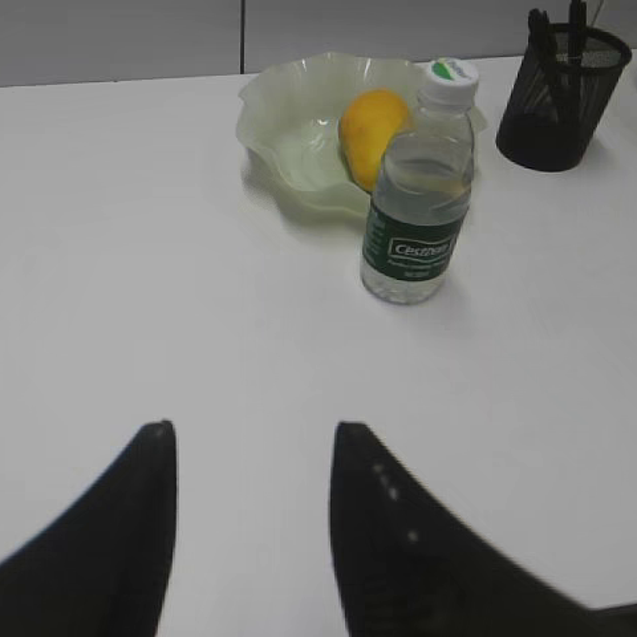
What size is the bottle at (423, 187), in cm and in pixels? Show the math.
True size ≈ 16.9 cm
Opposite edges: (389, 300), (463, 61)
Size in pixels = √((463 - 389)² + (300 - 61)²) = 250 px
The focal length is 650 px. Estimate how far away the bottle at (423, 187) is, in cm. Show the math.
Depth = focal length · true size / size in pixels = 650 · 16.9 / 250 = 43.9 cm
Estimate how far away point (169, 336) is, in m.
0.45
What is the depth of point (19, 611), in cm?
6.4
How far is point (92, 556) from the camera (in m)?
0.08
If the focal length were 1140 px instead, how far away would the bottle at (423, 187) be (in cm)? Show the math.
Depth = focal length · true size / size in pixels = 1140 · 16.9 / 250 = 77.1 cm
